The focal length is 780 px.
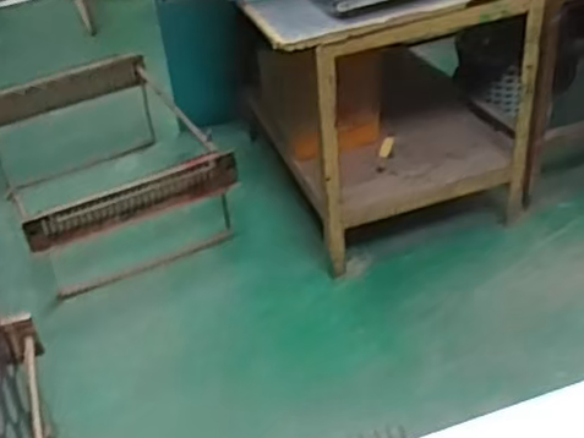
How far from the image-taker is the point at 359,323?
1287 mm

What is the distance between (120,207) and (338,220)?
15.53 inches

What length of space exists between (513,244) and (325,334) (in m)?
0.446

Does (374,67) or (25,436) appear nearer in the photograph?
(25,436)

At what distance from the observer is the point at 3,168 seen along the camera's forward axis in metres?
1.709

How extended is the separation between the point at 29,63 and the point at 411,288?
67.91 inches

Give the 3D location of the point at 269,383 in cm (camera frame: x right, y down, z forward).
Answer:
(-3.5, 26.4, 125.7)

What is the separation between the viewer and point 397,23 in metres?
1.202

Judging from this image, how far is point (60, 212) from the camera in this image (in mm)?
1363

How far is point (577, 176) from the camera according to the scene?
1544 millimetres

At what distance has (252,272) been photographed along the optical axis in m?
1.454

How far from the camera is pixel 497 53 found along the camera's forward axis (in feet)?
5.727

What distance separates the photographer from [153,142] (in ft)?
6.072

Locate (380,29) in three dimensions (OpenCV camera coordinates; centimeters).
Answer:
(13.5, -29.0, 120.0)

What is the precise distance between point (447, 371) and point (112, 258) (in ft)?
2.268

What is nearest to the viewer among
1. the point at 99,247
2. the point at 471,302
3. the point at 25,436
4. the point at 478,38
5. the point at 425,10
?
the point at 25,436

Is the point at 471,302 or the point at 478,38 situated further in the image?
the point at 478,38

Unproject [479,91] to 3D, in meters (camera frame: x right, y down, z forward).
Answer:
(0.433, -0.295, 1.805)

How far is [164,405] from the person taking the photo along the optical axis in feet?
4.177

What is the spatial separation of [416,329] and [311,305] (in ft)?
0.600

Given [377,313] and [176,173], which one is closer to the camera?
[377,313]

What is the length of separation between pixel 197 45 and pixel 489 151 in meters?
0.675

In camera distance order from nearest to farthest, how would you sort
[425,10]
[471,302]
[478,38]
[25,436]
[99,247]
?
[25,436] → [425,10] → [471,302] → [99,247] → [478,38]
